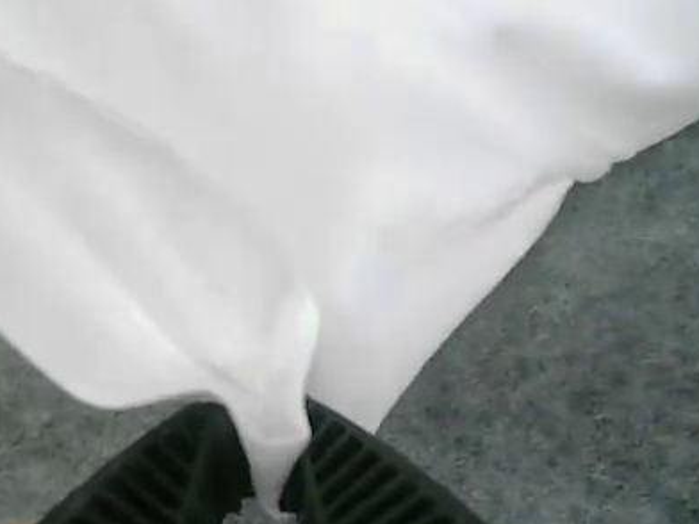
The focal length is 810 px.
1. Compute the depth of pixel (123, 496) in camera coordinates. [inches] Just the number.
3.9
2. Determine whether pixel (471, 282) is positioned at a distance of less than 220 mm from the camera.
Yep
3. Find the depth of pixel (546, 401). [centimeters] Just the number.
17.3
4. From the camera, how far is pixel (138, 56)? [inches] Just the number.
5.4
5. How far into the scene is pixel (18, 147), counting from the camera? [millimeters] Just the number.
139
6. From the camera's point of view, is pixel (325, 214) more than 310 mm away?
Nope
